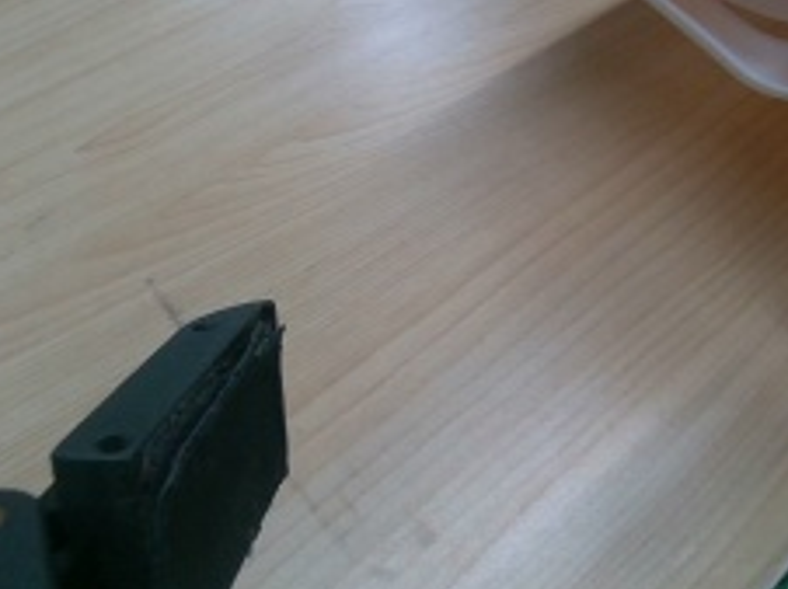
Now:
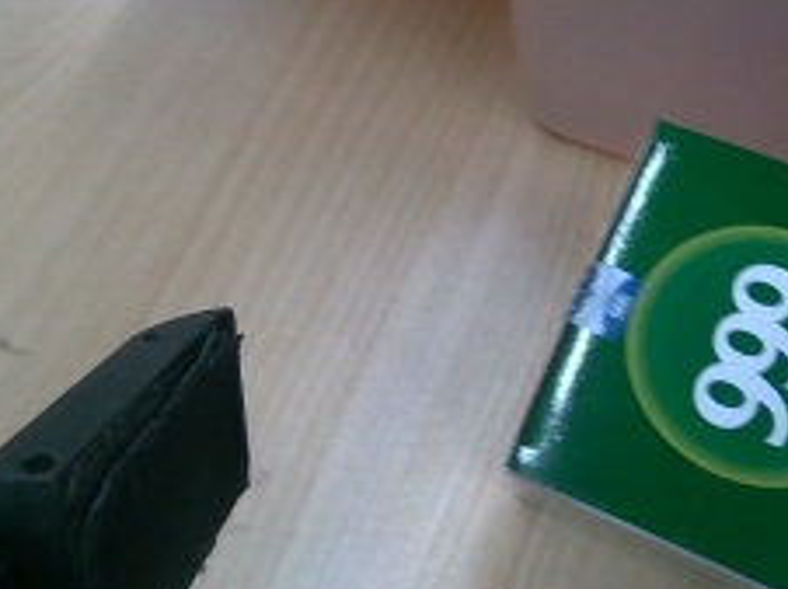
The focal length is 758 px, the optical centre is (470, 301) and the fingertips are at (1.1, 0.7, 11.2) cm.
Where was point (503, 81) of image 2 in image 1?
[775, 281]
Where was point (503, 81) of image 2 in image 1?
[775, 281]
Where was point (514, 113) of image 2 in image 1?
[776, 311]
